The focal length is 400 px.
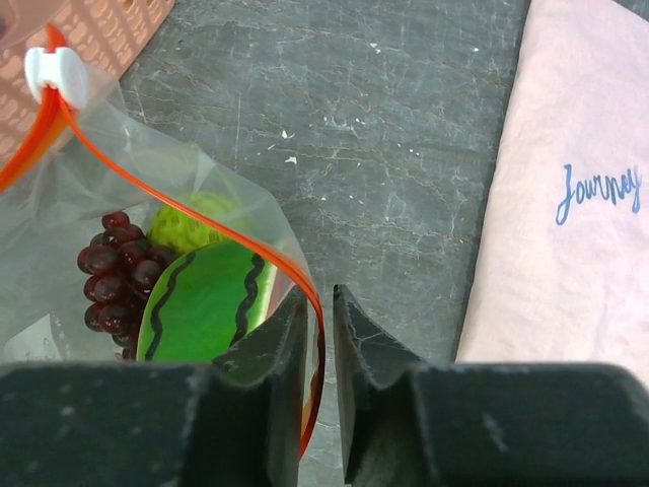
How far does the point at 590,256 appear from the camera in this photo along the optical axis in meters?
0.380

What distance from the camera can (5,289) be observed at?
0.321m

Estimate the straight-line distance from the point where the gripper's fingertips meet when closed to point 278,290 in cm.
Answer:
5.1

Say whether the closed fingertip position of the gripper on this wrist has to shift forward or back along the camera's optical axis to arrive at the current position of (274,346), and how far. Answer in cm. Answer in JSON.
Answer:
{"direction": "back", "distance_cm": 6.1}

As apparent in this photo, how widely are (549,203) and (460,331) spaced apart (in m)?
0.148

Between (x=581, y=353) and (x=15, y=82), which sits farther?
(x=581, y=353)

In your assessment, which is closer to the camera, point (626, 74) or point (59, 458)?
point (59, 458)

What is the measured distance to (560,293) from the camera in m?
0.369

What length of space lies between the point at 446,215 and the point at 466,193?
0.032 meters

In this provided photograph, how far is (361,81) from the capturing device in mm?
384

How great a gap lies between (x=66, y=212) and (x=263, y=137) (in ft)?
0.588

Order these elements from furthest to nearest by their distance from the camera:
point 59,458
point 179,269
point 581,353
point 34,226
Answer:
point 581,353 → point 34,226 → point 179,269 → point 59,458

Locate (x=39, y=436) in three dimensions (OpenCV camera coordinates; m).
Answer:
(-0.022, 0.015, 0.031)

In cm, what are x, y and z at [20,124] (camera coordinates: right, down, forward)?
(-20.0, -7.9, 25.8)

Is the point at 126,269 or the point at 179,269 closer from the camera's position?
the point at 179,269

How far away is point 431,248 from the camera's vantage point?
1.270ft

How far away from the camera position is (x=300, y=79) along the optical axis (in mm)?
374

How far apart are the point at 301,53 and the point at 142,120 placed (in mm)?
159

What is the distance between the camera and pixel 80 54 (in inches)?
10.42

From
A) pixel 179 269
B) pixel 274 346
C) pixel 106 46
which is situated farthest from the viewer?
pixel 106 46

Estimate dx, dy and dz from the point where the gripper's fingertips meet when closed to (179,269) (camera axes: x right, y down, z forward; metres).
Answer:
(-0.074, -0.004, 0.059)

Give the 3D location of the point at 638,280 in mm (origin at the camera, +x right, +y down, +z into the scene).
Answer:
(322, 37, 402)

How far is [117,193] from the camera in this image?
1.103ft

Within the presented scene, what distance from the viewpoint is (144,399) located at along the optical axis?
3.2 cm

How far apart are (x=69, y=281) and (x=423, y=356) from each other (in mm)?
322

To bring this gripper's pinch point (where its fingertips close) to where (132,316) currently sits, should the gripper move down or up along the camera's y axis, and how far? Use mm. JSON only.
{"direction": "down", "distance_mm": 26}

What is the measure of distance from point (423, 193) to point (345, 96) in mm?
120
